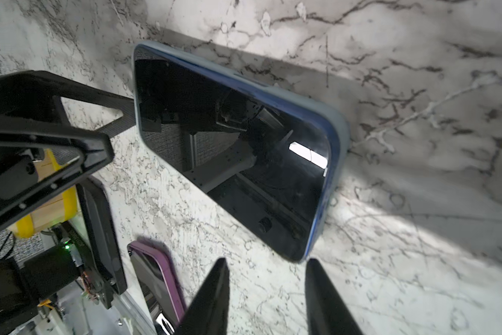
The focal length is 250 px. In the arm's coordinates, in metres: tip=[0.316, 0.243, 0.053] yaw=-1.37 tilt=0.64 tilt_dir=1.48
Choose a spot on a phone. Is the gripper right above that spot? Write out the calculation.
Phone: pixel (254, 141)
Where the gripper would land: (298, 234)
Offset right in the picture ≈ -0.025 m
Offset up in the picture ≈ 0.037 m
Picture right, in the arm's axes = (cos(yaw), sin(yaw)) = (cos(-1.37), sin(-1.37)) = (0.199, -0.980)
Picture up, in the arm's axes = (-sin(yaw), cos(yaw)) = (0.980, 0.199)
Move = offset right * picture right + offset up * picture up = -0.025 * (0.199, -0.980) + 0.037 * (0.980, 0.199) = (0.031, 0.032) m
Target = tip + move = (0.316, 0.243) + (0.031, 0.032) = (0.347, 0.275) m
Distance to move = sqrt(0.031^2 + 0.032^2) = 0.045 m
Lined up (within 0.02 m)? 0.045 >= 0.02, so no
